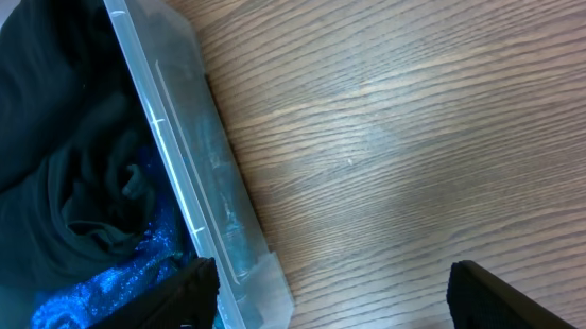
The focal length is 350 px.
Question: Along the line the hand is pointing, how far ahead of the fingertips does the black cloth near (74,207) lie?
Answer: About 118 millimetres.

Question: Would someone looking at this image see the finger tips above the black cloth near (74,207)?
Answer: No.

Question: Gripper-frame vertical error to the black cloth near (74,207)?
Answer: Down 57 millimetres.

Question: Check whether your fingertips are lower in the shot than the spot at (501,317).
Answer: No.

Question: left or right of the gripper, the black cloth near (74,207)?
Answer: Left.

